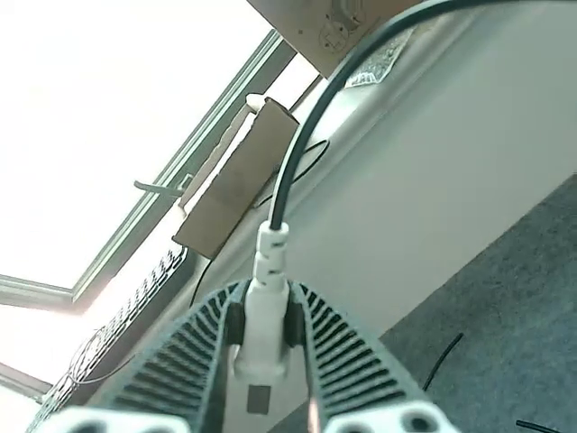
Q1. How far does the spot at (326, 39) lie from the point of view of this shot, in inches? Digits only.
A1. 15.0

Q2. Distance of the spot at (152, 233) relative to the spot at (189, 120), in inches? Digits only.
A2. 9.4

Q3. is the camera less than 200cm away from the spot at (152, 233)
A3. Yes.

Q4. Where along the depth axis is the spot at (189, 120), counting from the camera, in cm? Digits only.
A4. 70.6

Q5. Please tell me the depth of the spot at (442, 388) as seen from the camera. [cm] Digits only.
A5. 47.6

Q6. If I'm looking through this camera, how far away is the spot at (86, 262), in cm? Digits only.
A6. 84.1

